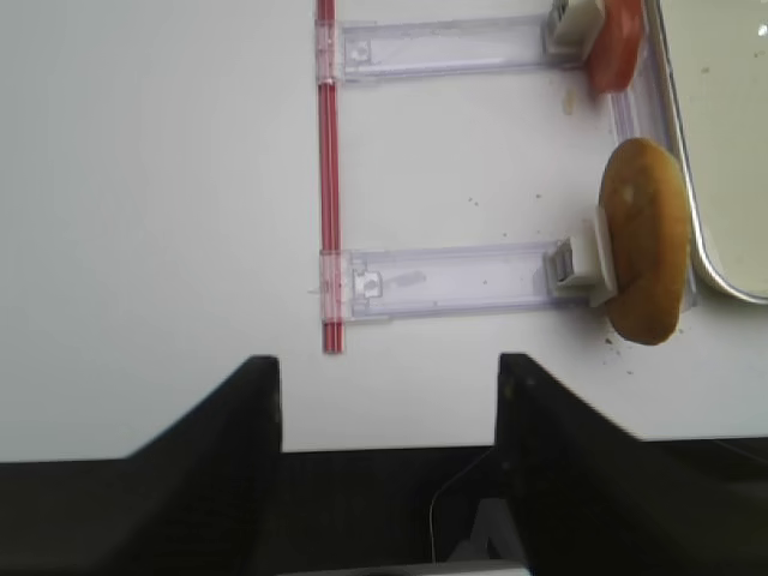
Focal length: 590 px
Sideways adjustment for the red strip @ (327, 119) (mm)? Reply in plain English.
Around 32 millimetres to the left.
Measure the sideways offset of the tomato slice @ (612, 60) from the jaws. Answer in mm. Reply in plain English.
Something like 113 millimetres to the right.
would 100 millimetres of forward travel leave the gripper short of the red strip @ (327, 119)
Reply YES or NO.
YES
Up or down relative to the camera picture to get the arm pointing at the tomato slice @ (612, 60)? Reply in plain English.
The answer is up.
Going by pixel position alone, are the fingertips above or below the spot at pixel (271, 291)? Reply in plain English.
In the picture, the fingertips are below the spot at pixel (271, 291).
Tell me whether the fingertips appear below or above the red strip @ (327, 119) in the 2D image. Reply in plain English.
The fingertips appear below the red strip @ (327, 119) in the 2D image.
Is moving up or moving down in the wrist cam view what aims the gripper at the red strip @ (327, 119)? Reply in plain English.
The gripper should go up.
